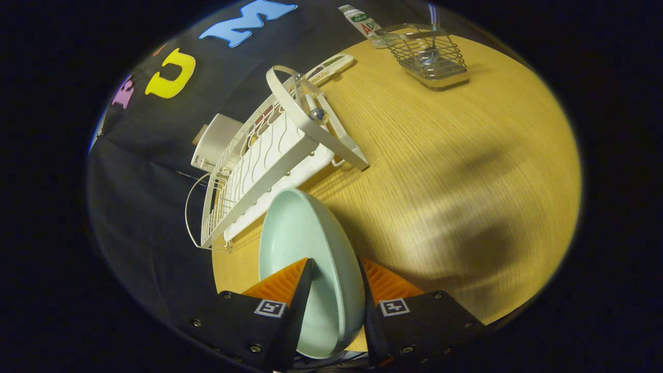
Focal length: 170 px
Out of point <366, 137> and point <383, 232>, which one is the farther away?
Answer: point <366, 137>
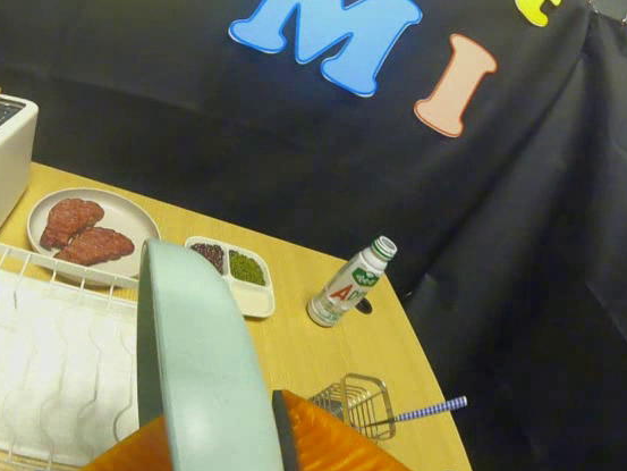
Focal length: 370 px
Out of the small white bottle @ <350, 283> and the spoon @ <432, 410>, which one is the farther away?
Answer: small white bottle
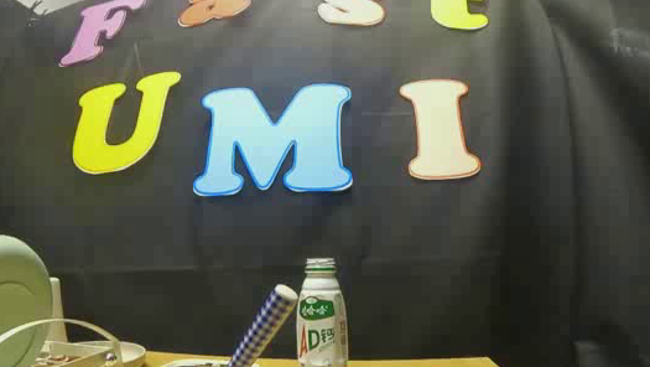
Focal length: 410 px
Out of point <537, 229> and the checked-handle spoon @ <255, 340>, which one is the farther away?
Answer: point <537, 229>
